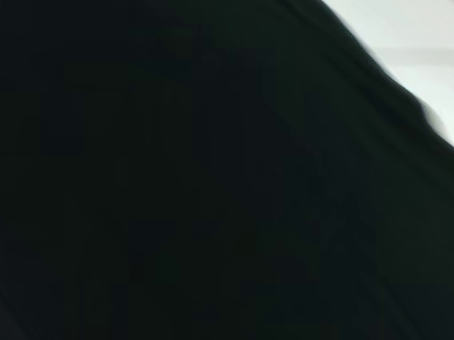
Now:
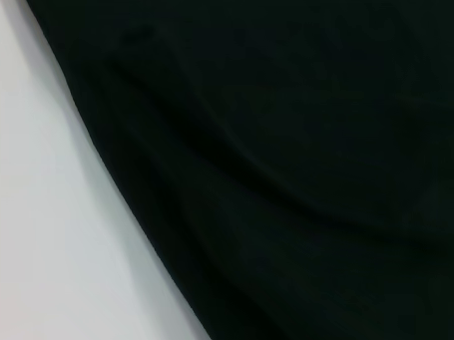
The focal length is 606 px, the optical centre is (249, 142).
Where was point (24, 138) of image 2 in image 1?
out of view
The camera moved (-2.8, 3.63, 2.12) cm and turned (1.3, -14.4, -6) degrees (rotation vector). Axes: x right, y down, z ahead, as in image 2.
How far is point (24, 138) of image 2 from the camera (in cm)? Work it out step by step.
In image 1: out of view, so can't triangulate
Depth: about 24.8 cm
